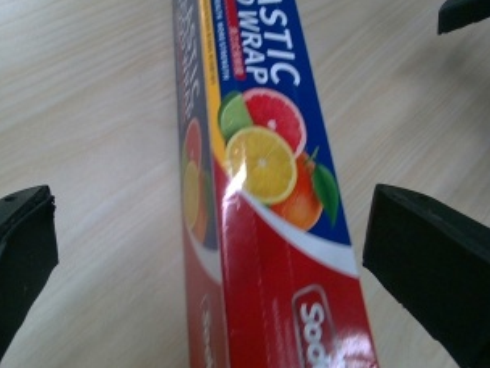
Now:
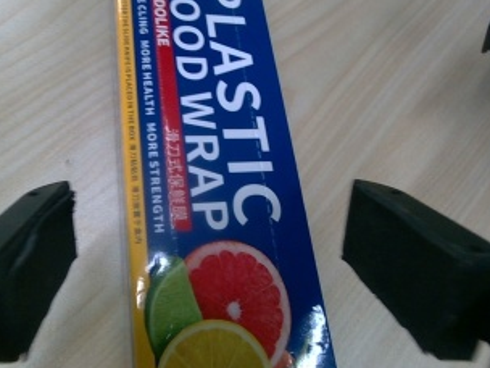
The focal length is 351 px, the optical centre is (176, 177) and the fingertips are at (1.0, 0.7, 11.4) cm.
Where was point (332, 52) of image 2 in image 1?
[332, 29]
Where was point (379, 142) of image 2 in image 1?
[365, 91]
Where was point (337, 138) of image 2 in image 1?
[334, 84]
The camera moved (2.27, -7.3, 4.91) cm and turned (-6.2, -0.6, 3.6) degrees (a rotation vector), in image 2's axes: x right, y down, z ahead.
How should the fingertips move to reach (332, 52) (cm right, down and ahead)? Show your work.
In image 1: (332, 29)
Lens distortion: small
Corrected for the turn = (332, 29) rotated by (6.2, 0.6, -3.6) degrees = (334, -29)
Parallax in y = -29 - 52 = -81 px
Pixels from centre = -29 - 177 = -206 px
Depth = (focal length * move down - pixels from centre * move ahead) / parallax = (351 * (-7.3) - (-206) * 4.91) / (-81) = (-2562.3 - (-1011.46)) / (-81) = -1550.84 / (-81) = 19.1 cm
Right of the camera = (x - centre x) * depth / focal length = (332 - 176) * 19.1 / 351 = 8.5 cm
Down from the camera = (y - centre y) * depth / focal length = (52 - 177) * 19.1 / 351 = -6.8 cm
From the fingertips = (right, down, depth) - fingertips = (8.5, -6.8, 19.1) - (1.0, 0.7, 11.4) = (7.5, -7.5, 7.7) cm
Between the fingers? no
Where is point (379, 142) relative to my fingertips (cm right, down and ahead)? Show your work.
In image 1: (365, 91)
Lens distortion: small
Corrected for the turn = (365, 91) rotated by (6.2, 0.6, -3.6) degrees = (369, 36)
Parallax in y = 36 - 142 = -106 px
Pixels from centre = 36 - 177 = -141 px
Depth = (focal length * move down - pixels from centre * move ahead) / parallax = (351 * (-7.3) - (-141) * 4.91) / (-106) = (-2562.3 - (-692.31)) / (-106) = -1869.99 / (-106) = 17.6 cm
Right of the camera = (x - centre x) * depth / focal length = (379 - 176) * 17.6 / 351 = 10.2 cm
Down from the camera = (y - centre y) * depth / focal length = (142 - 177) * 17.6 / 351 = -1.8 cm
From the fingertips = (right, down, depth) - fingertips = (10.2, -1.8, 17.6) - (1.0, 0.7, 11.4) = (9.2, -2.5, 6.2) cm
Between the fingers? no
